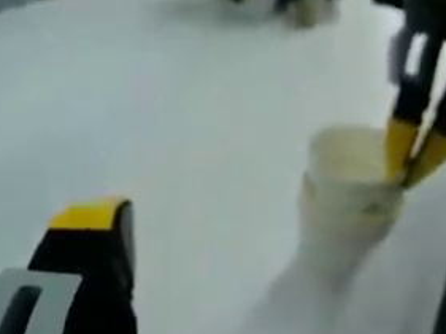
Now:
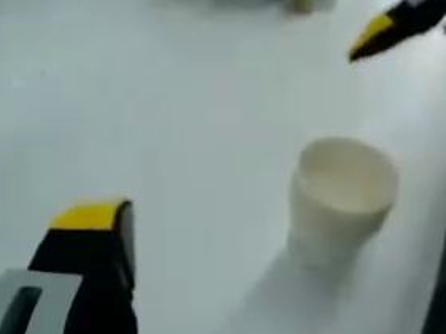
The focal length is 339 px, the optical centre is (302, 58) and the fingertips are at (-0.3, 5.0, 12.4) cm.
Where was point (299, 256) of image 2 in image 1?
[308, 263]
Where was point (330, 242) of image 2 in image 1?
[339, 246]
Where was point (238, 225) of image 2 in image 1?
[246, 233]
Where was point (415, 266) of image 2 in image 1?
[423, 272]
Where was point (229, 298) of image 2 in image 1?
[236, 305]
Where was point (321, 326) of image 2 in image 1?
[332, 333]
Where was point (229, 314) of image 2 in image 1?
[236, 321]
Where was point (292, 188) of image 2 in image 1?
[301, 194]
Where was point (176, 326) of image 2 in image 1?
[182, 333]
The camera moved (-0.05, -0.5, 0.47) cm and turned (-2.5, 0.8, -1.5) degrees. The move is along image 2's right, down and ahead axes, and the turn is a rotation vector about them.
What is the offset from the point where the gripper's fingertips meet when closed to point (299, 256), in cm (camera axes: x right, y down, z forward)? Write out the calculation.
In image 1: (308, 263)
Lens distortion: too large to triangulate
Depth ≈ 25.0 cm
Right of the camera ≈ -0.3 cm
Down from the camera ≈ 16.6 cm
From the fingertips = (right, down, depth) - fingertips = (-0.3, 16.6, 25.0) - (-0.3, 5.0, 12.4) = (0.0, 11.6, 12.6) cm
Between the fingers? no
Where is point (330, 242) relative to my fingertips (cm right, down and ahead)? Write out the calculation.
In image 1: (339, 246)
Lens distortion: too large to triangulate
Depth ≈ 20.5 cm
Right of the camera ≈ 1.9 cm
Down from the camera ≈ 12.4 cm
From the fingertips = (right, down, depth) - fingertips = (1.9, 12.4, 20.5) - (-0.3, 5.0, 12.4) = (2.2, 7.4, 8.1) cm
Between the fingers? no
